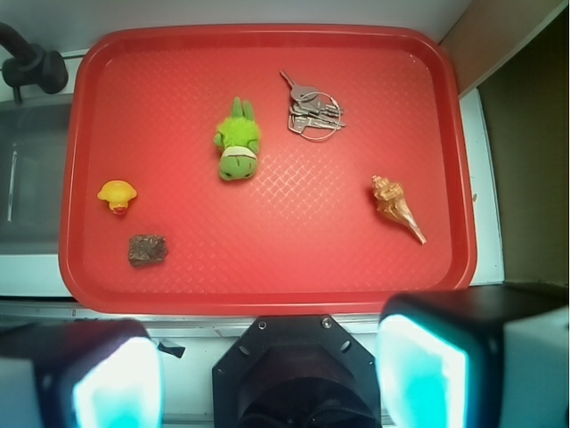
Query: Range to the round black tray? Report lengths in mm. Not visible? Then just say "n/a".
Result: n/a
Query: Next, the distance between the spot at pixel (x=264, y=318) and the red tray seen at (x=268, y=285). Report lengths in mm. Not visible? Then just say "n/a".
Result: 31
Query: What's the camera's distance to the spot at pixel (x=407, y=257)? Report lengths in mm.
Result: 283
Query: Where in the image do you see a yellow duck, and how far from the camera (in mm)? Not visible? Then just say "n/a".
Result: (x=117, y=195), 268 millimetres
